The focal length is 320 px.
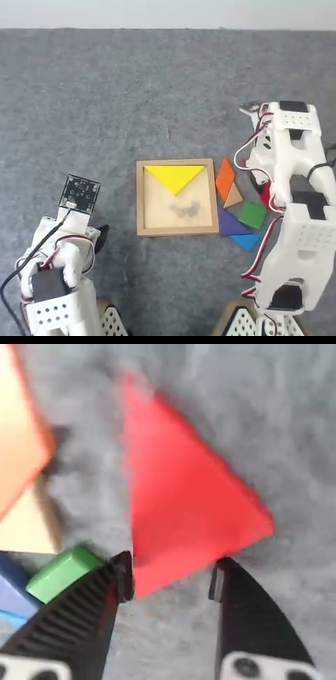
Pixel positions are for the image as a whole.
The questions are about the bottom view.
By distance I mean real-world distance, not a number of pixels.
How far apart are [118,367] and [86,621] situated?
7.0cm

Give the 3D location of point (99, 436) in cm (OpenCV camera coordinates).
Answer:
(-2.1, -2.4, 9.8)

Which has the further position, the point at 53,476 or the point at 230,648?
the point at 53,476

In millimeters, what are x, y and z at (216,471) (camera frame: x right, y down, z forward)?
(14, -12, 97)

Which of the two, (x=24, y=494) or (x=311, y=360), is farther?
(x=24, y=494)

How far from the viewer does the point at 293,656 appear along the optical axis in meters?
0.080

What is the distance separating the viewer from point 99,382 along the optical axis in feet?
0.285

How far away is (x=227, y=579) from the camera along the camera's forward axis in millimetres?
108

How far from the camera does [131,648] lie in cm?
17.3

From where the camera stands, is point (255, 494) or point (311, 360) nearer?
point (311, 360)

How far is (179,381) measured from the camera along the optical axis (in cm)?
8.6

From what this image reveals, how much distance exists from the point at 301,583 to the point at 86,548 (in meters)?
0.087

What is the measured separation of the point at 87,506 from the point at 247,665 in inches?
2.89

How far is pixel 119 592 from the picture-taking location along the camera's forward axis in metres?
0.110

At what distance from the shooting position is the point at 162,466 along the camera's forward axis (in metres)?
0.098

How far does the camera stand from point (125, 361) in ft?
0.273

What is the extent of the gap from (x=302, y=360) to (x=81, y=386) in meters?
0.058

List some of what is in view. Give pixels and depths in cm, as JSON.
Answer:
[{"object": "red triangle", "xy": [185, 513], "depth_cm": 10.7}]
